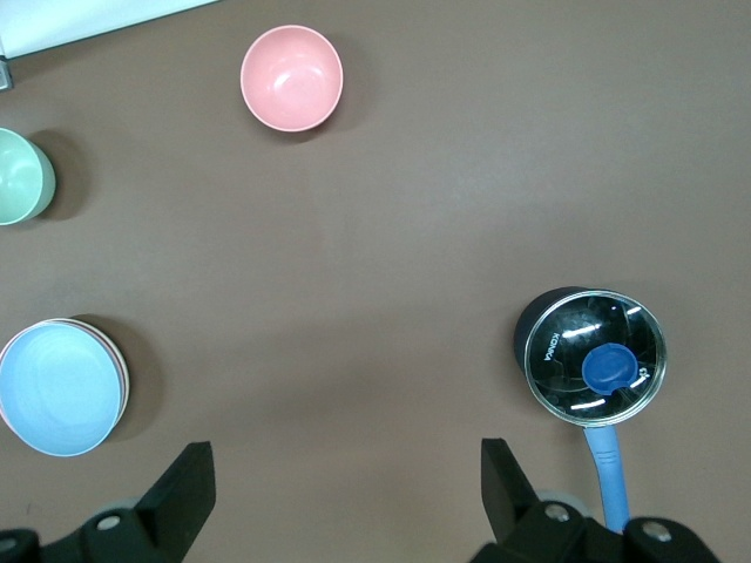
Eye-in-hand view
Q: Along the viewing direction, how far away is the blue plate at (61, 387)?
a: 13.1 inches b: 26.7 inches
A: b
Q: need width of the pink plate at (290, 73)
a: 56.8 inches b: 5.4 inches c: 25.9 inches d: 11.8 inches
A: b
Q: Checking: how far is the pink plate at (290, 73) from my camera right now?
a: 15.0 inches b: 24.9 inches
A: b
